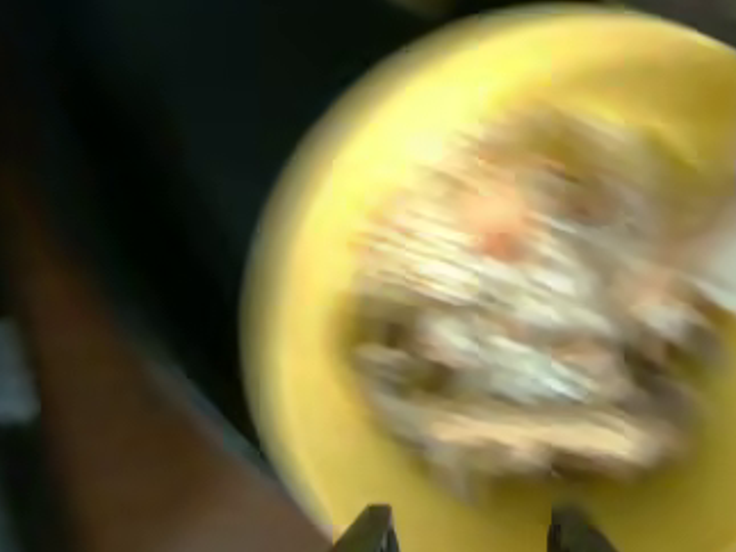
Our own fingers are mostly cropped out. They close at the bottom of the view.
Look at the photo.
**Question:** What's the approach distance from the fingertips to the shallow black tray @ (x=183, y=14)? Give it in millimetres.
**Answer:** 104 mm in the pointing direction.

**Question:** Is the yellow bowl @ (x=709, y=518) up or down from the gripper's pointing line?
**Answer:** Go down.

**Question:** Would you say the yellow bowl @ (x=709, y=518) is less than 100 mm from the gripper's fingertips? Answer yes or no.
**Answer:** yes

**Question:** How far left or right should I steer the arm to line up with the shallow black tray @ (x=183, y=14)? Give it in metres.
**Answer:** Roughly 0.066 m to the left.

